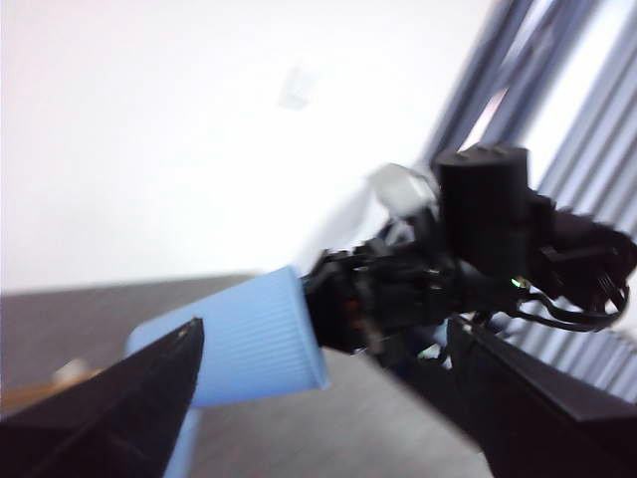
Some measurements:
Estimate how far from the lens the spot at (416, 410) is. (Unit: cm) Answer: Estimated at 96.7 cm.
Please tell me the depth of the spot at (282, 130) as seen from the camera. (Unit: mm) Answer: 1086 mm.
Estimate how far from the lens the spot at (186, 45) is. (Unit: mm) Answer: The spot at (186, 45) sits about 821 mm away.
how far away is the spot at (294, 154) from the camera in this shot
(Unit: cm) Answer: It's about 115.3 cm away.
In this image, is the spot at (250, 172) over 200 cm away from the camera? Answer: no
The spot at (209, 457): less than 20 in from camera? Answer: no
